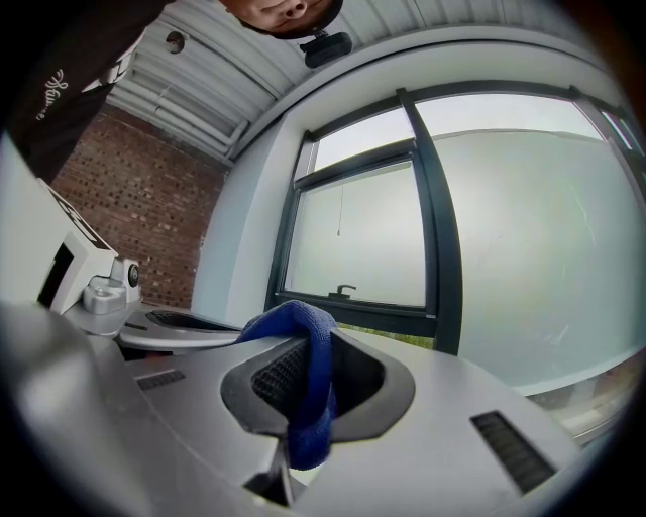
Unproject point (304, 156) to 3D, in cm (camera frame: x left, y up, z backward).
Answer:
(17.6, 94.5, -131.7)

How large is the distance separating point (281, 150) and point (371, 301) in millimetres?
1348

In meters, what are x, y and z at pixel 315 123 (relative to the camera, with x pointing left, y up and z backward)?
(0.076, 1.412, -1.352)

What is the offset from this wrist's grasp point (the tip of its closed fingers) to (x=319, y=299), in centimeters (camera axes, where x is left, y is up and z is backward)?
(0.9, -18.8, -67.2)

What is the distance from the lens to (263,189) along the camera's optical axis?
3.288ft

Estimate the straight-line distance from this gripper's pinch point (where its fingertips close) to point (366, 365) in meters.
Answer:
0.049

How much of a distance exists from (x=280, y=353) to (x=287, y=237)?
1023 mm

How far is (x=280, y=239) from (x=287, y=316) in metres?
1.002

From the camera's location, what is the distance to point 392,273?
0.666 metres

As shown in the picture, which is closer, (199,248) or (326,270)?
(326,270)

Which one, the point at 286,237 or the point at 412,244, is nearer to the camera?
the point at 412,244

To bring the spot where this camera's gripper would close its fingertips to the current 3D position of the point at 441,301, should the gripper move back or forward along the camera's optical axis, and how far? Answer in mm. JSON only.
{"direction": "forward", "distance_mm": 332}

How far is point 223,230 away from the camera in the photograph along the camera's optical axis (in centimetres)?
113.1

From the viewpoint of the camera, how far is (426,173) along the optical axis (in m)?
0.587

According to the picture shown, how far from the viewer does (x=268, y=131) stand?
1332 mm

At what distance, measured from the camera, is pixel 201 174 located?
1527mm

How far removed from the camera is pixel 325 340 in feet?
0.306

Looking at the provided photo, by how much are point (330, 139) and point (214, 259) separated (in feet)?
5.108

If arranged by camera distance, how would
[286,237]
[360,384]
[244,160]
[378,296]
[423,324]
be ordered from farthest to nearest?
[244,160] → [286,237] → [378,296] → [423,324] → [360,384]

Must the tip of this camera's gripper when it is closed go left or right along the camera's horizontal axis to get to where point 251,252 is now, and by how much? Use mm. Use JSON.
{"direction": "left", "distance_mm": 438}

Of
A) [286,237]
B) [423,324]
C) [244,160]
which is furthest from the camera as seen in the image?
[244,160]

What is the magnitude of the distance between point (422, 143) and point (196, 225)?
88.46 inches

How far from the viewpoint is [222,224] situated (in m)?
1.204

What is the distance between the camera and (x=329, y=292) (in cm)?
81.0

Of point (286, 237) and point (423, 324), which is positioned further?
point (286, 237)

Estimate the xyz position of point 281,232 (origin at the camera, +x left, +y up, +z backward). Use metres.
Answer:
(0.299, 0.151, -1.070)

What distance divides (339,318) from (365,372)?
66.7cm
